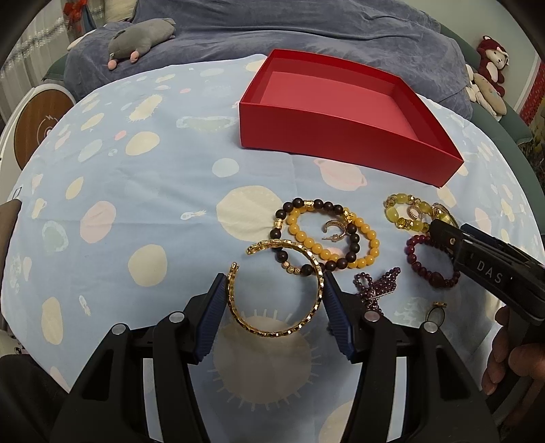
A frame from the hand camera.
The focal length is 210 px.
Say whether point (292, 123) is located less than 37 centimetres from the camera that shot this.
yes
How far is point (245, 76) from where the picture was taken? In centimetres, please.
It's about 29.9 centimetres away.
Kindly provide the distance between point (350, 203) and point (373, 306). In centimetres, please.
Somewhere around 8.7 centimetres.
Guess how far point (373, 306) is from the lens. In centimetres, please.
I'd say 12.0 centimetres.
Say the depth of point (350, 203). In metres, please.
Its depth is about 0.170 metres.
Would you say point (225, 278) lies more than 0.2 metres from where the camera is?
no
